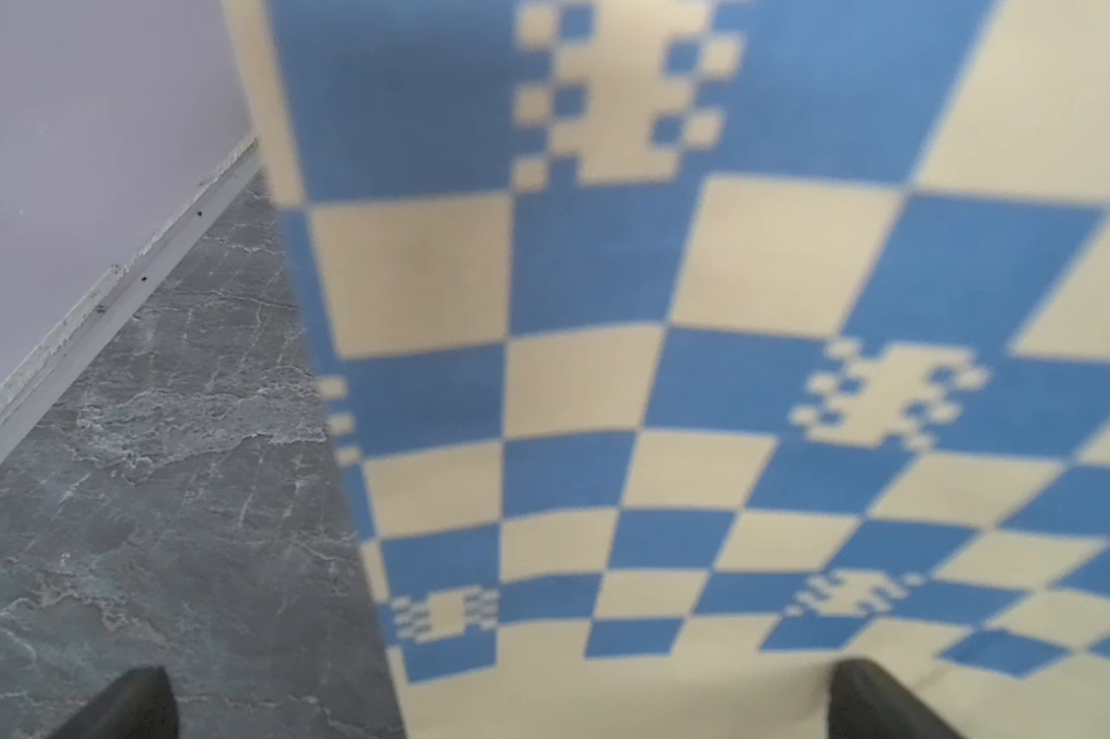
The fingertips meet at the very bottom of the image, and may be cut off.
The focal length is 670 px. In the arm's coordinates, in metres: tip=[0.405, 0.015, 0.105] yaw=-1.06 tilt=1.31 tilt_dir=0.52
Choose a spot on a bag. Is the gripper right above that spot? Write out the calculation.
Bag: at (860, 210)
Going straight down, the gripper lands at: (482, 714)
Gap right in the image ≈ 0.027 m
Gap up in the image ≈ 0.002 m
Image right, in the arm's axes = (cos(yaw), sin(yaw)) = (cos(-1.06), sin(-1.06)) = (0.489, -0.872)
Image up, in the arm's axes = (-sin(yaw), cos(yaw)) = (0.872, 0.489)
Move = gap right · image right + gap up · image up = 0.027 · (0.489, -0.872) + 0.002 · (0.872, 0.489) = (0.015, -0.023) m
Goal = tip + move = (0.405, 0.015) + (0.015, -0.023) = (0.420, -0.008) m
Distance to move = √(0.015² + (-0.023)²) = 0.027 m
Lined up (within 0.02 m)? 0.027 ≥ 0.02, so no
